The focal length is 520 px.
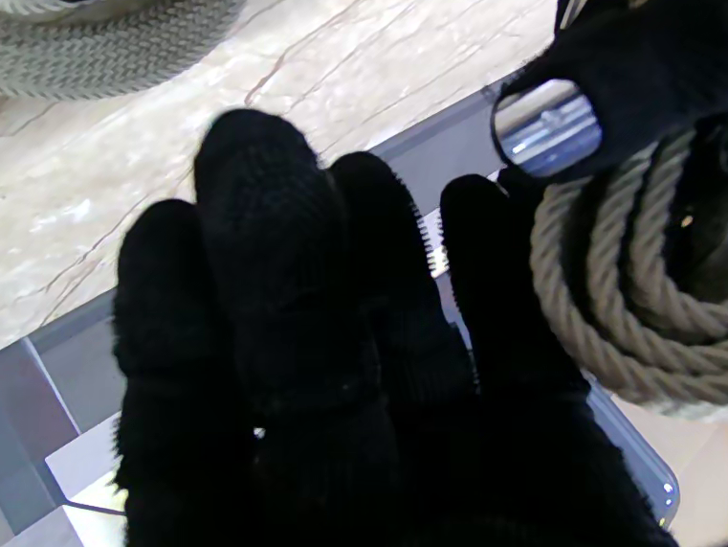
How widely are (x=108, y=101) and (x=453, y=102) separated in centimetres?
34.6

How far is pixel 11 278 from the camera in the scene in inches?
13.27

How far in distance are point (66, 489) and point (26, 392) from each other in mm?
73

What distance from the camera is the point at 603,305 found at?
0.09 m

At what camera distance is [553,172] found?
78mm

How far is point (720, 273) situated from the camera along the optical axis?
0.292ft

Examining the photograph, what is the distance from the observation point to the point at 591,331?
91mm

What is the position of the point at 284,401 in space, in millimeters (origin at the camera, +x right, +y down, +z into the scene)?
(-11, 19, 79)

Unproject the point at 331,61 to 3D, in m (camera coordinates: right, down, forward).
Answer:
(-0.019, -0.134, 0.333)

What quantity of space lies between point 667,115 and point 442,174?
0.42 m

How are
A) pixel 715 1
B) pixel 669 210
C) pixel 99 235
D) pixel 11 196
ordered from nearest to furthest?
pixel 715 1, pixel 669 210, pixel 11 196, pixel 99 235

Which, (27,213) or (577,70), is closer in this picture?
(577,70)

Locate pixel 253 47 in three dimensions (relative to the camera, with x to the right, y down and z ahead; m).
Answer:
(-0.056, -0.119, 0.282)

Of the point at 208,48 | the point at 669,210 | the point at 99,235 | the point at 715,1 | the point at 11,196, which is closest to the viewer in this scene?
the point at 715,1

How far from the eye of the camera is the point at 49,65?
193 millimetres

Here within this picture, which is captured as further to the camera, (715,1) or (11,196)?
(11,196)

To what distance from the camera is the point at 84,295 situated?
40.8 cm

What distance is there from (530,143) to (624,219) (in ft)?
0.09

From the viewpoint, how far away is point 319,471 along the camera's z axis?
8.0cm

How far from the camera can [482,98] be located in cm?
52.8

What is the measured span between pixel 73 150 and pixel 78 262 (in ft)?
0.38

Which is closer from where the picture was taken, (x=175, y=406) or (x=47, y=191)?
(x=175, y=406)

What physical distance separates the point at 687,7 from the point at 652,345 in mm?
55
